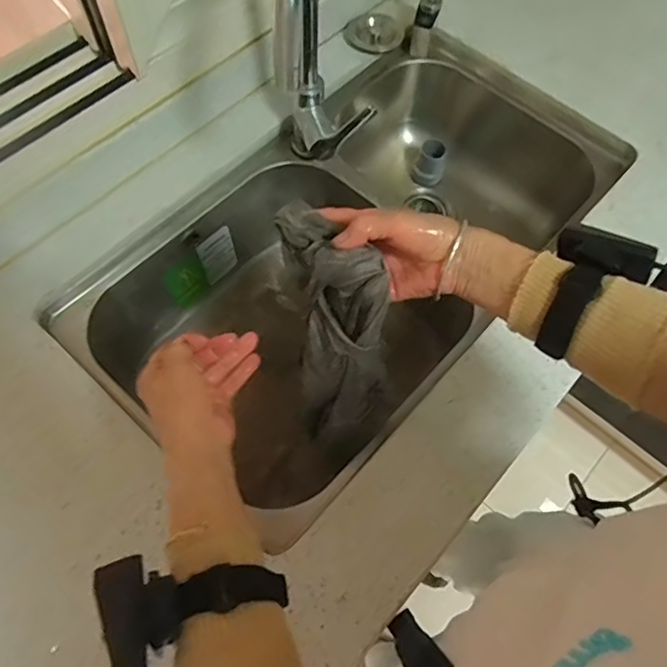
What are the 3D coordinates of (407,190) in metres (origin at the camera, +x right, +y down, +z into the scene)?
(0.138, -0.268, 1.059)

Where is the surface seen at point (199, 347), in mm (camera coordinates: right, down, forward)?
(-118, 12, 497)

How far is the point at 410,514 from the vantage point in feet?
1.866

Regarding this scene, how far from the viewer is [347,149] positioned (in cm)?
102.7

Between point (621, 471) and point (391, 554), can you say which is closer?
point (391, 554)

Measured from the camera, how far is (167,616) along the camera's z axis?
334 millimetres

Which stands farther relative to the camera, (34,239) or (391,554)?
(34,239)

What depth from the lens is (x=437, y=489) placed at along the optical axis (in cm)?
57.9

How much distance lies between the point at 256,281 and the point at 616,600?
2.347 ft

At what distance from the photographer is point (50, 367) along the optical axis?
61.2 centimetres

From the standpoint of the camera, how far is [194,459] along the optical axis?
0.402m

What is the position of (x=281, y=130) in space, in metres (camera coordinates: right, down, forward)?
(-0.074, -0.292, 0.814)

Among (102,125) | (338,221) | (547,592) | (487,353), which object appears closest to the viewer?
(547,592)

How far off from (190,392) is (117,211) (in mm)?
378

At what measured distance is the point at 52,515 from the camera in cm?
54.4

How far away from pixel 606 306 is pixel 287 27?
13.58 inches

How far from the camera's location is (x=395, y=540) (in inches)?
21.91

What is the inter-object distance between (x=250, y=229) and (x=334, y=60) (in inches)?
11.21

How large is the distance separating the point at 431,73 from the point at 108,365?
0.673 meters

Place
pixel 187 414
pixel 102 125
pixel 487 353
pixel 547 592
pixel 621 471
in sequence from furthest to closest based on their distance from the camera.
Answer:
pixel 621 471 → pixel 102 125 → pixel 487 353 → pixel 187 414 → pixel 547 592

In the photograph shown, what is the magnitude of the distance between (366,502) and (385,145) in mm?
681

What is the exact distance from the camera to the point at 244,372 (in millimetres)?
516

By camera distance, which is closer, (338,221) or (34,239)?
(338,221)
